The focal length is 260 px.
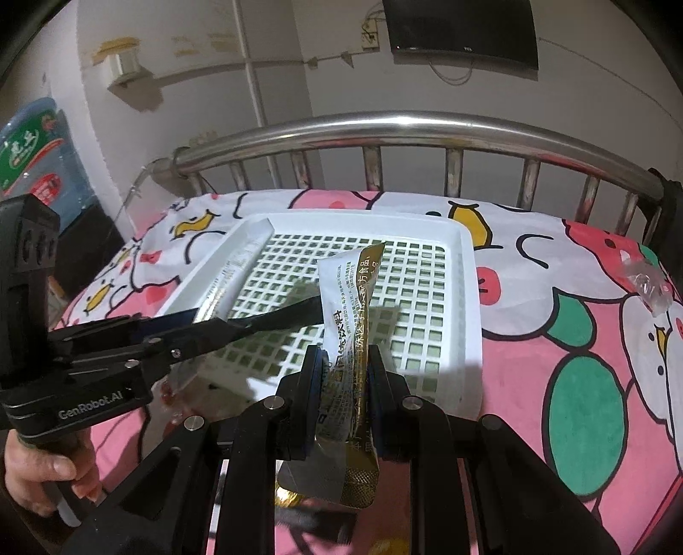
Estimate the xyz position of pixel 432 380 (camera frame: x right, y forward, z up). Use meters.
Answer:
(0.072, 0.184, -0.073)

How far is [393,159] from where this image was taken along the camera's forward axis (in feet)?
4.28

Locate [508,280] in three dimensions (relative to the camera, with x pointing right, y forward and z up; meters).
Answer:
(0.191, 0.253, 0.006)

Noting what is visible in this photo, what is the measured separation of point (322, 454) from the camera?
91 millimetres

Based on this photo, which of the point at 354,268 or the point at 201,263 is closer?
the point at 354,268

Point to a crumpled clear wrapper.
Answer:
(649, 278)

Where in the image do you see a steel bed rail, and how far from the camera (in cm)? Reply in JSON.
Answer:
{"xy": [406, 128], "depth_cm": 34.2}

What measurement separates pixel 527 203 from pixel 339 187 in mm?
1337

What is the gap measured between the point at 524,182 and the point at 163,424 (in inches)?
23.61

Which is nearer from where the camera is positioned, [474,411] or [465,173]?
[474,411]

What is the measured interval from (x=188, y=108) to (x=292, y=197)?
20.61 inches

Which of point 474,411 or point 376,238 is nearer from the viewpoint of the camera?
point 474,411

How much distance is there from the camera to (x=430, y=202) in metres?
0.39

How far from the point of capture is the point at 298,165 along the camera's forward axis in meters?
0.45

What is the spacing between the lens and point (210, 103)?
0.62 m

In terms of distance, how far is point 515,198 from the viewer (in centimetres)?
118.4

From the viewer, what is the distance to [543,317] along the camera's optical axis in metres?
0.21

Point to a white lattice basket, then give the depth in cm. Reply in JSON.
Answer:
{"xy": [470, 308], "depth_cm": 19.9}

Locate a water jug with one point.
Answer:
(34, 158)

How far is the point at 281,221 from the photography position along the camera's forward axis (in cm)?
36.5

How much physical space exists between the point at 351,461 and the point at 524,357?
0.630ft
